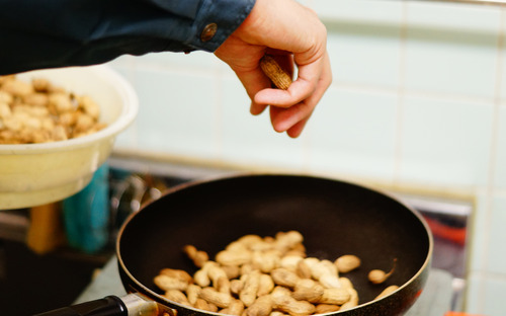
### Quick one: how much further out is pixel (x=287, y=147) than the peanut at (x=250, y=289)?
26.5 cm.

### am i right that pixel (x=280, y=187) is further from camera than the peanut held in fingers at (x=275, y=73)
Yes.

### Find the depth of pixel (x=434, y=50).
112.7 cm.

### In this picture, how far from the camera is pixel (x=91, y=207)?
125.0 cm.

